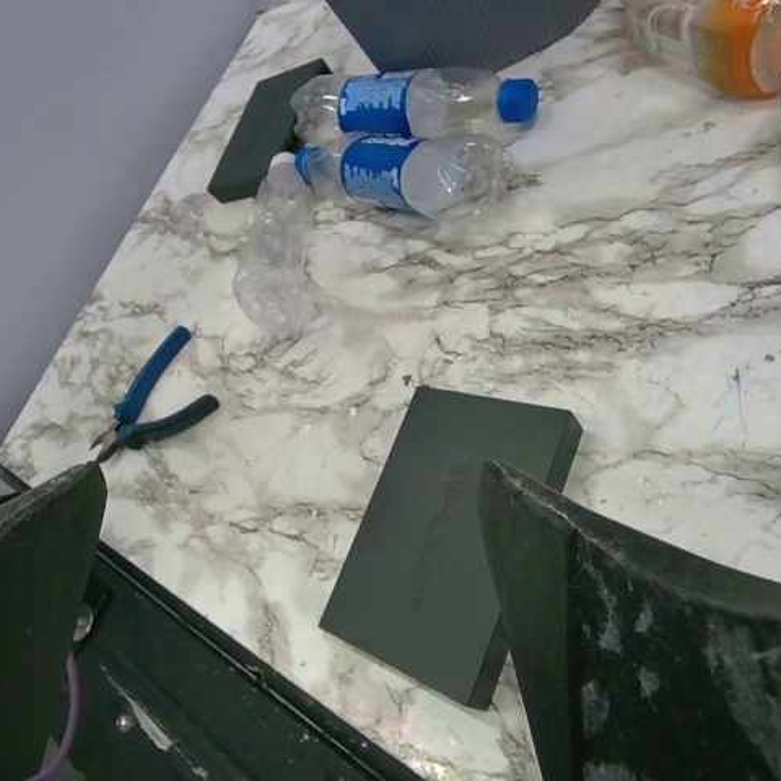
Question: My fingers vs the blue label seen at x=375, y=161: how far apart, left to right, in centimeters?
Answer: 5.5 centimeters to the right.

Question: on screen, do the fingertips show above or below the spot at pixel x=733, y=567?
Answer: Above.

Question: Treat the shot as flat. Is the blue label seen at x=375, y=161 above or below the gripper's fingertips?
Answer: Above.

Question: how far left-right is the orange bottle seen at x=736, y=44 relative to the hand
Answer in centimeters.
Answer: 24.3 centimeters to the right.

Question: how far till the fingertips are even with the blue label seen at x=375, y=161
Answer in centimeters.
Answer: Approximately 36.5 centimeters.

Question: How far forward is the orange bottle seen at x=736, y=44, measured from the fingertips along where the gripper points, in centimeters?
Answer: Approximately 29.3 centimeters.

